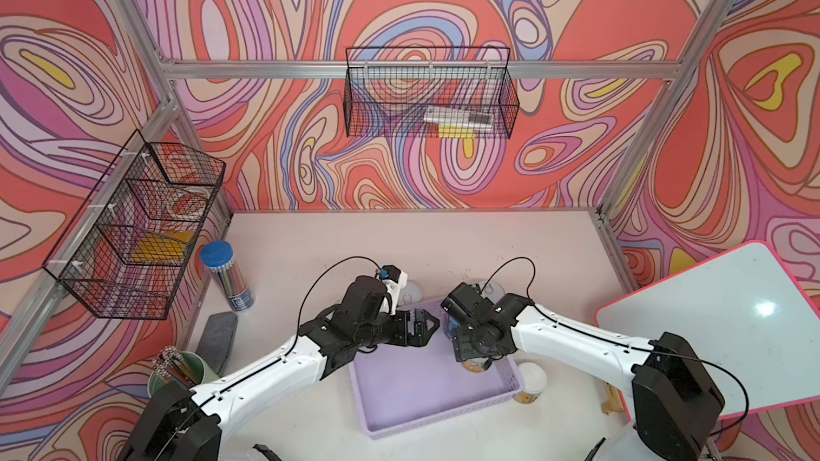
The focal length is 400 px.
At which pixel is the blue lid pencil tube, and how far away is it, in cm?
(242, 297), 97.1 cm
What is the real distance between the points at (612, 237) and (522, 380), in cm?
65.1
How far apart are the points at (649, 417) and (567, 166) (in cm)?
83.9
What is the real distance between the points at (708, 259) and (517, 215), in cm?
53.6
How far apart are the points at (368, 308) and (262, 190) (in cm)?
72.3
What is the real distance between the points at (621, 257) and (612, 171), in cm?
25.5
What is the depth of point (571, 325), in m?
0.552
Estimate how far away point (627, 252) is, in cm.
116.8
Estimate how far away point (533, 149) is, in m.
1.108
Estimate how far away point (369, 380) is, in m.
0.900
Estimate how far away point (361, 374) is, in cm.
90.2
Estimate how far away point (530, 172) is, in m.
1.162
